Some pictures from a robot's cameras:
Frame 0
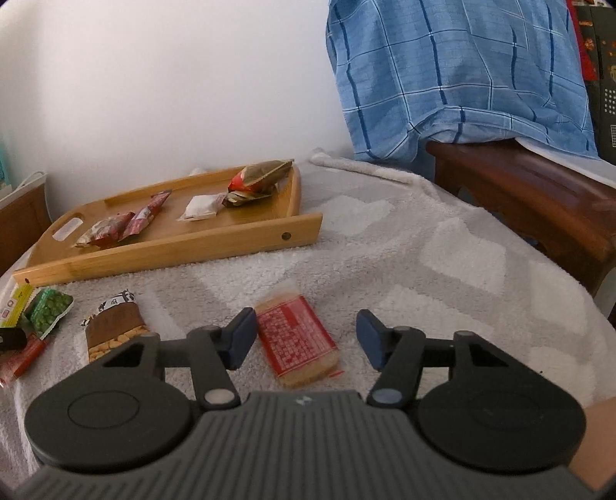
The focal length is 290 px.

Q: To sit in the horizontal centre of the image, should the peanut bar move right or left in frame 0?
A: right
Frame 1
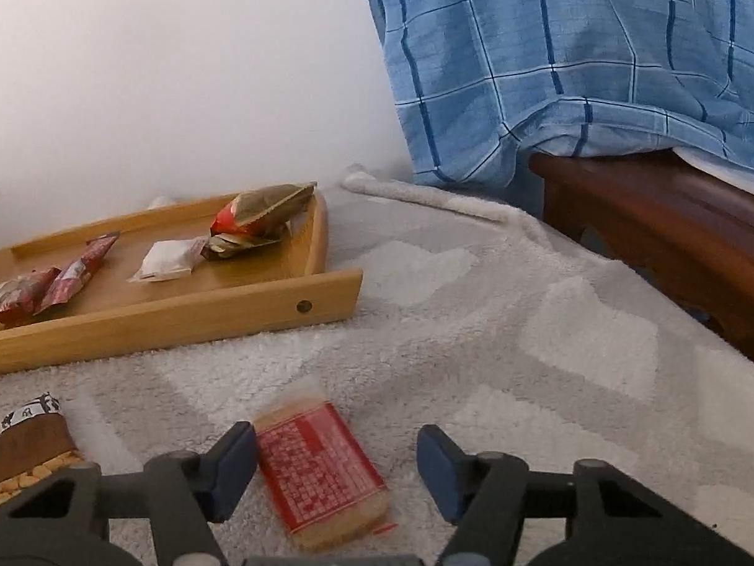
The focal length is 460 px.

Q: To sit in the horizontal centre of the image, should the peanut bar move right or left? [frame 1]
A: right
